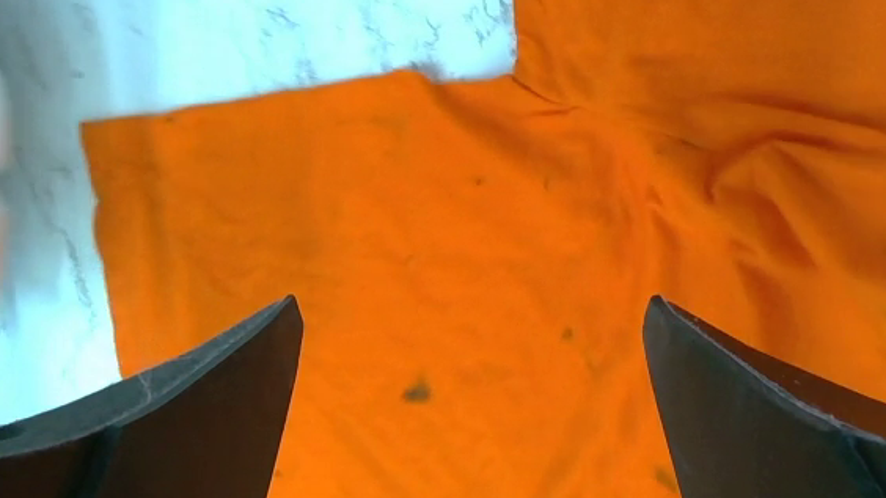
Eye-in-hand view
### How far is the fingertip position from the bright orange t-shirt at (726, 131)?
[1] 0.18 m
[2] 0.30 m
1

